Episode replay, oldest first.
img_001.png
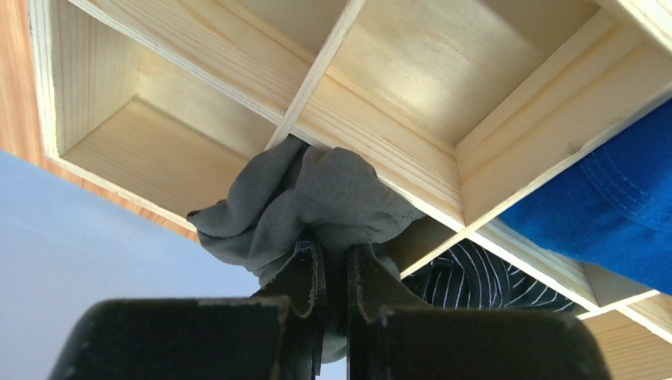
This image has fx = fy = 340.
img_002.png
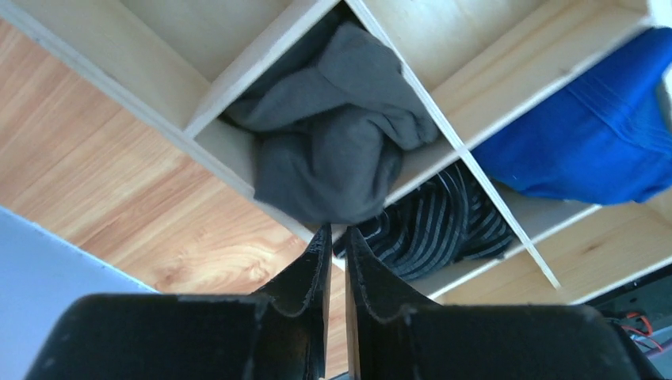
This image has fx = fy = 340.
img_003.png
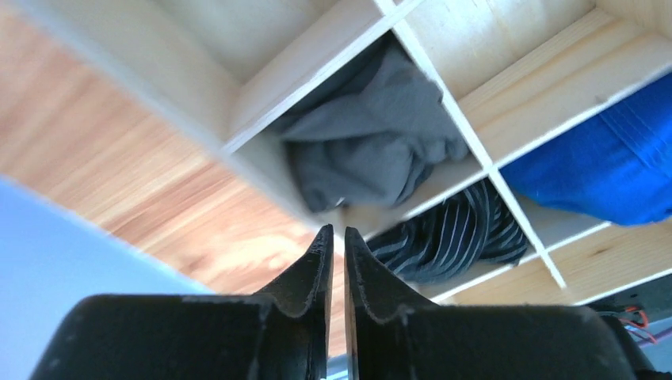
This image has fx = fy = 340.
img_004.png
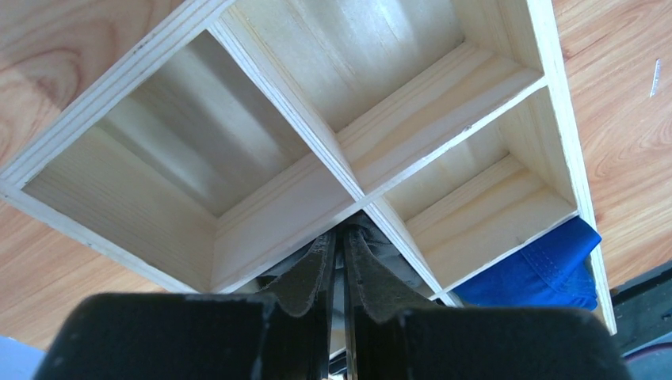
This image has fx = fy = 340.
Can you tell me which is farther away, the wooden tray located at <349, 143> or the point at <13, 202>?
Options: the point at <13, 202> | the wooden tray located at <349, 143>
the wooden tray located at <349, 143>
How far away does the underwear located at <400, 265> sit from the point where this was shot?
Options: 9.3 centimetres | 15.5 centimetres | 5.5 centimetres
15.5 centimetres
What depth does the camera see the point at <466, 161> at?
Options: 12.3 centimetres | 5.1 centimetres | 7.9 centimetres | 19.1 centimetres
19.1 centimetres
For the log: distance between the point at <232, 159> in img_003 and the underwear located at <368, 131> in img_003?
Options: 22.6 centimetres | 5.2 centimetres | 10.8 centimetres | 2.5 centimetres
5.2 centimetres
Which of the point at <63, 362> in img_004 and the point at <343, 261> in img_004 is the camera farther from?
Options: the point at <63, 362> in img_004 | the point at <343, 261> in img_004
the point at <343, 261> in img_004
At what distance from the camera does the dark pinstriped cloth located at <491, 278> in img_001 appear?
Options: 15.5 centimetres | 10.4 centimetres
15.5 centimetres
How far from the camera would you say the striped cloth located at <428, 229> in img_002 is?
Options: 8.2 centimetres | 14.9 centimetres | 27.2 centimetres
14.9 centimetres
